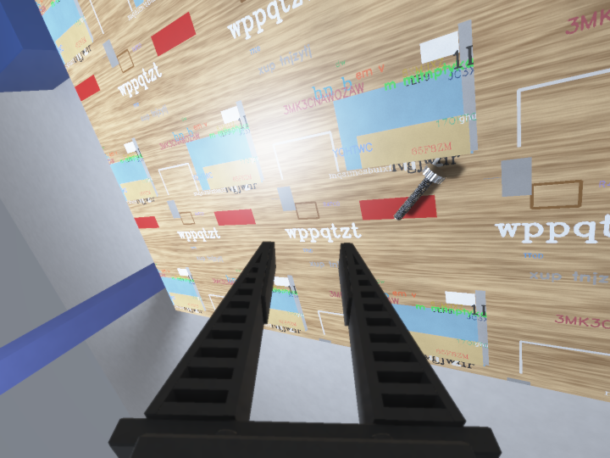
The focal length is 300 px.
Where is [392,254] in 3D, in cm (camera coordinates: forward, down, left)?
(31.1, 2.6, -9.0)

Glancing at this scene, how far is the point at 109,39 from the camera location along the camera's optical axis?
0.390 m

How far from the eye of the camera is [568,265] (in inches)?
9.37

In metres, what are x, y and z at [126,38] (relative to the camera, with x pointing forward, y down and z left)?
(0.375, -0.234, 0.219)

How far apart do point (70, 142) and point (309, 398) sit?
2.287m

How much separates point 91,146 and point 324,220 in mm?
2185

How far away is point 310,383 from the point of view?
1796 mm

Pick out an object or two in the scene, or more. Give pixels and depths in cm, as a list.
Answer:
- bolt (430, 176): 24.4 cm

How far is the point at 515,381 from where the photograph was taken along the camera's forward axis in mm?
300

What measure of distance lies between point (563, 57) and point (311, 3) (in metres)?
0.187

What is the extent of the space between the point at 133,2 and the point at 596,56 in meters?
0.434

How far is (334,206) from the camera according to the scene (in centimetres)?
32.3

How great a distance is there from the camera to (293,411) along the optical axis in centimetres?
202.6

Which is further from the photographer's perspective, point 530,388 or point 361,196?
point 530,388

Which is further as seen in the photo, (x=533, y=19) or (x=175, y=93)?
(x=175, y=93)

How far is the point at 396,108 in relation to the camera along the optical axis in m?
0.254

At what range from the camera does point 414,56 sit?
0.763 feet

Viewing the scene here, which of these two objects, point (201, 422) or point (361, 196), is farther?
point (361, 196)
